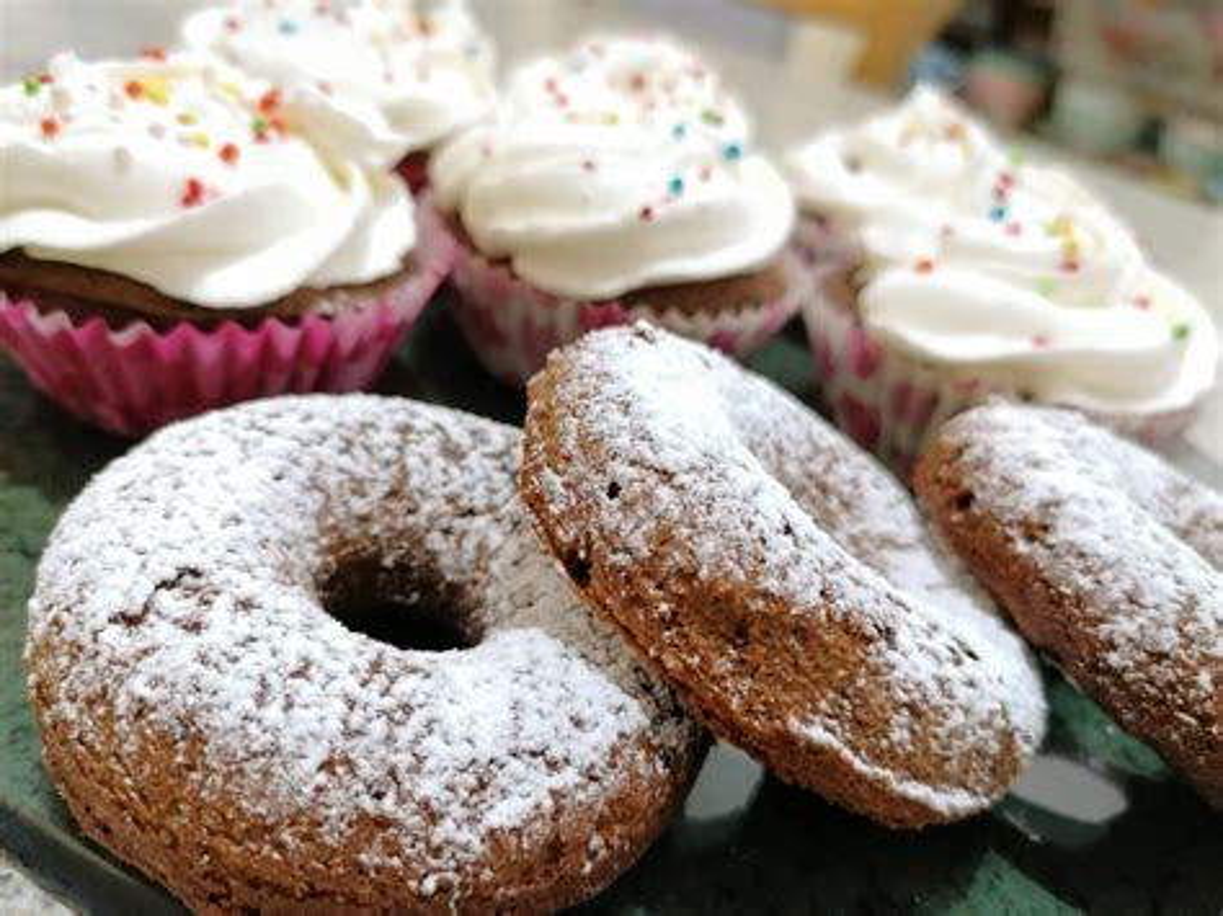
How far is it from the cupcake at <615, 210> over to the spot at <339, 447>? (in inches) They're about 3.1 in apart.
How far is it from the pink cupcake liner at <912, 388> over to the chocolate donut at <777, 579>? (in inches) They're about 4.2 in apart.
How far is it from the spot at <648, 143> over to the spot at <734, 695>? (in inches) They're about 5.5 in apart.
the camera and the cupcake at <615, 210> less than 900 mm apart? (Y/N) Y
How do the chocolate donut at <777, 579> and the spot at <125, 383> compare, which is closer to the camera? The chocolate donut at <777, 579>, it seems.
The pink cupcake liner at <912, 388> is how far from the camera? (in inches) Depth: 15.2 in.
